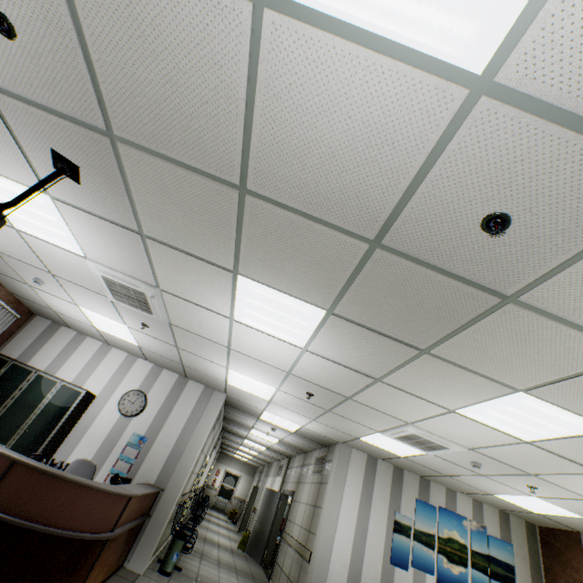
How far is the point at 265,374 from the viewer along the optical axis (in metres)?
4.93

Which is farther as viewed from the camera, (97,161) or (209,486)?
(209,486)

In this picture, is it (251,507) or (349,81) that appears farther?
(251,507)

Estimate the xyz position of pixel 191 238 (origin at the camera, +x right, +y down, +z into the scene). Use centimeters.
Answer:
(-91, -49, 267)

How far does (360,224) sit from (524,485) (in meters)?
5.98

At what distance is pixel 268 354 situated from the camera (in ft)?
13.8

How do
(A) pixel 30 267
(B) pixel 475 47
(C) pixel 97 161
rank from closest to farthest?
1. (B) pixel 475 47
2. (C) pixel 97 161
3. (A) pixel 30 267

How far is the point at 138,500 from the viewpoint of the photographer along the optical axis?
4375 mm

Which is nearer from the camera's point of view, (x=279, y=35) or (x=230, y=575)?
(x=279, y=35)

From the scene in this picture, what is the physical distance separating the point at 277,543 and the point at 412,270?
1189cm

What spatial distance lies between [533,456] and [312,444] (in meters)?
5.50

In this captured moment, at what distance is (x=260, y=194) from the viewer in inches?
80.4

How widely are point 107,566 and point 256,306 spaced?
4444 mm

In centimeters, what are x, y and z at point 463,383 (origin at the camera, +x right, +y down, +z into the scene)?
(181, 98, 307)

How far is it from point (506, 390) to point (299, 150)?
3.01 meters

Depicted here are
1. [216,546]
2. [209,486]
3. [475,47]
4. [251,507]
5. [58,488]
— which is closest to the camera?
[475,47]

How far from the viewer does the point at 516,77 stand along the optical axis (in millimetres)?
1159

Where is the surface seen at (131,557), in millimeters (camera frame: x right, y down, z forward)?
(-2845, 4725, 5188)

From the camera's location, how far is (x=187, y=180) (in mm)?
2146

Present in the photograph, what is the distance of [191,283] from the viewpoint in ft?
10.9

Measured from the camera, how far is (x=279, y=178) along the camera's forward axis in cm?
188

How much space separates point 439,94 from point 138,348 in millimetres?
6749

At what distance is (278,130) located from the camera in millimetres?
1637
